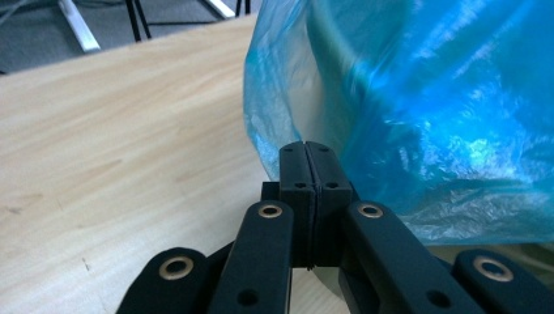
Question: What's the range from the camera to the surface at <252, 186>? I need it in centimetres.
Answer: Around 29.1 centimetres.

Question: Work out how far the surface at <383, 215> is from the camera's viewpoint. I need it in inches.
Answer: The camera is 2.8 inches from the surface at <383, 215>.

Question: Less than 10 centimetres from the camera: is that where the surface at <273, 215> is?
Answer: Yes.

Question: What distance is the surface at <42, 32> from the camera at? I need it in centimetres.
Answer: The camera is 139.3 centimetres from the surface at <42, 32>.

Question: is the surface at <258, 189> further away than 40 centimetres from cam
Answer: No.

